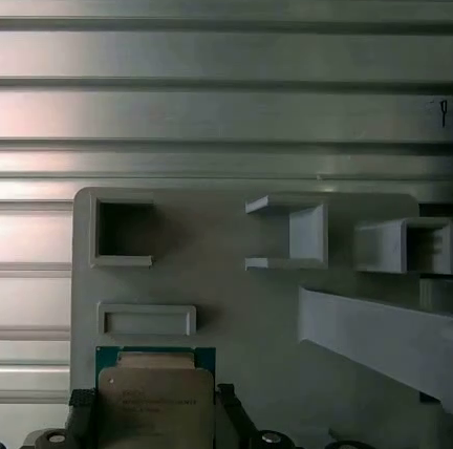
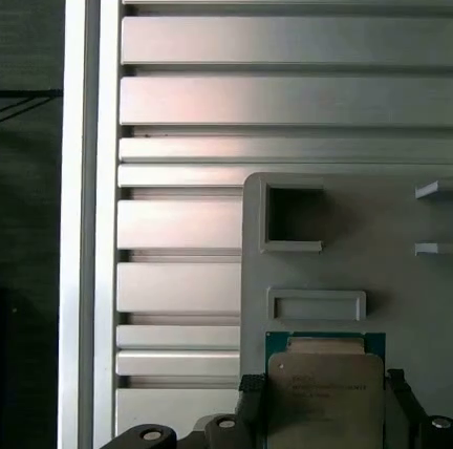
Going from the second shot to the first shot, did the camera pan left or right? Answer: right
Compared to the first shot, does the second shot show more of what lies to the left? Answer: yes
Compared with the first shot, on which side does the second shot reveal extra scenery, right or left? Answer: left
